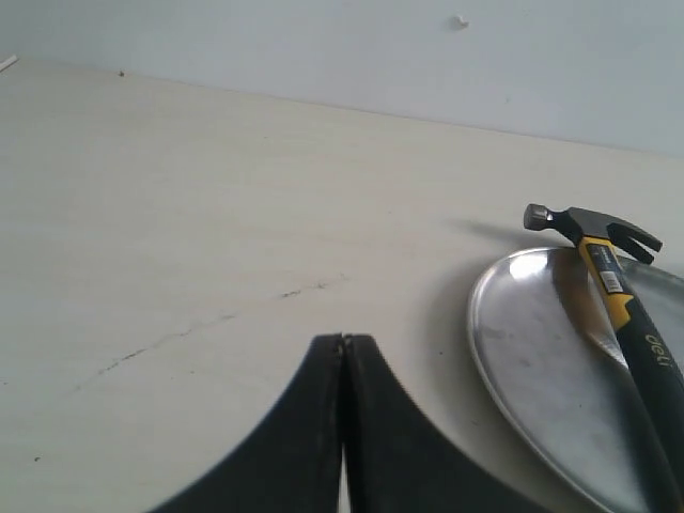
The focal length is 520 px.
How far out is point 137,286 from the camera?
0.364 metres

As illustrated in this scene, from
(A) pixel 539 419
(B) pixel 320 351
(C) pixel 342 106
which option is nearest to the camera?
(B) pixel 320 351

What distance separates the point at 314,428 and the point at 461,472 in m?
0.022

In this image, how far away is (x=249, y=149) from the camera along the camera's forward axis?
54.8 cm

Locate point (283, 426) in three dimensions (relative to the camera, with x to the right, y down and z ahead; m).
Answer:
(-0.008, 0.029, 0.079)

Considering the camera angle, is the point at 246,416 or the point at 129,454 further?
the point at 246,416

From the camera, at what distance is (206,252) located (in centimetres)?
40.4

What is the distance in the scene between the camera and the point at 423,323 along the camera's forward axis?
0.380 m

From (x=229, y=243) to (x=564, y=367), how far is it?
263 mm

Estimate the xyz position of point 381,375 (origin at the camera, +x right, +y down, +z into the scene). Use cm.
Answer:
(0.7, 2.6, 9.5)

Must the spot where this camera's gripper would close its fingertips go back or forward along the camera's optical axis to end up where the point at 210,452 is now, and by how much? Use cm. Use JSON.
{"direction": "forward", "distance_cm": 15.8}

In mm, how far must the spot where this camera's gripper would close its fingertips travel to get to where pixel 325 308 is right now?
258

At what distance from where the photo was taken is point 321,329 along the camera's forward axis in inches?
14.15

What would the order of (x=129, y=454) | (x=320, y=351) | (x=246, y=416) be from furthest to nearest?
1. (x=246, y=416)
2. (x=129, y=454)
3. (x=320, y=351)

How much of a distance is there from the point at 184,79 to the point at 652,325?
55.6 cm

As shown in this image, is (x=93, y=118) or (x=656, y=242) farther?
(x=93, y=118)

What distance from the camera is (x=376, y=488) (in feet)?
0.206

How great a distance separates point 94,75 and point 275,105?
21.4cm

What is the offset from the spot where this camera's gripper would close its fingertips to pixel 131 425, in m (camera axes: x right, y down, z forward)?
(-0.112, 0.071, 0.163)

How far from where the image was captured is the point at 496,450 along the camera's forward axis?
0.306 m

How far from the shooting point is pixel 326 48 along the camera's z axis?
2.052 ft

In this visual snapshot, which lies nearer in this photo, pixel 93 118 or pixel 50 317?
pixel 50 317

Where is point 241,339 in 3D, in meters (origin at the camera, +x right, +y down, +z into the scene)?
(-0.064, 0.069, 0.342)

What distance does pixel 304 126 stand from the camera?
0.611 meters

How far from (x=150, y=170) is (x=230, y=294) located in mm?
179

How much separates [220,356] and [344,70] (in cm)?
42.5

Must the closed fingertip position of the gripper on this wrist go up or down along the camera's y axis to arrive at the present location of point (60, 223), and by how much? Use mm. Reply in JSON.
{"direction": "up", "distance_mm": 39}
